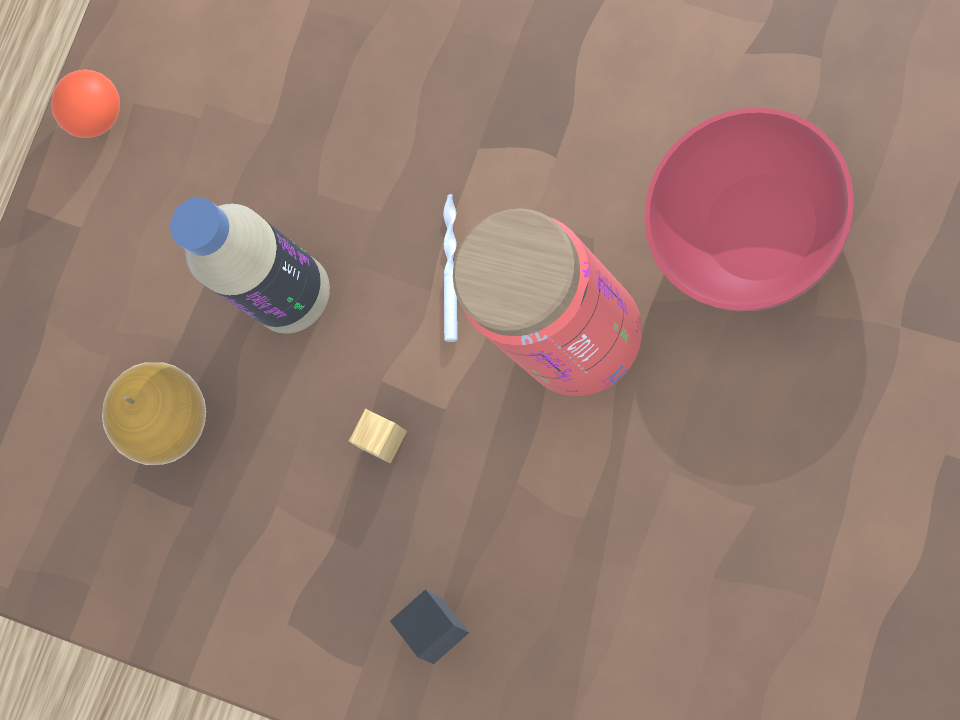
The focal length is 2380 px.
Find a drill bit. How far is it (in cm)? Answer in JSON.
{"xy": [448, 286], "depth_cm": 139.9}
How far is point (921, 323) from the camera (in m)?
1.31
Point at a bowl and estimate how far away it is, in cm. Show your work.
Location: (749, 209)
Opposite edges: (645, 209), (852, 209)
Apparent size = 852 - 645 = 207 px
True size ~ 11.5 cm
Distance from the camera = focal length * true size / apparent size = 2380 * 11.5 / 207 = 132.2 cm
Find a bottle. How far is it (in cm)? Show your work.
Location: (251, 264)
Opposite edges: (223, 297), (273, 226)
Apparent size = sqrt((273 - 223)**2 + (297 - 226)**2) = 87 px
True size ~ 5.0 cm
Distance from the camera = focal length * true size / apparent size = 2380 * 5.0 / 87 = 136.8 cm
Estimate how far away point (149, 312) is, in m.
1.47
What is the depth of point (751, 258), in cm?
134.8
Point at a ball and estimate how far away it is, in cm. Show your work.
Location: (85, 103)
Opposite edges: (51, 104), (119, 104)
Apparent size = 119 - 51 = 68 px
True size ~ 4.2 cm
Distance from the camera = focal length * true size / apparent size = 2380 * 4.2 / 68 = 147.0 cm
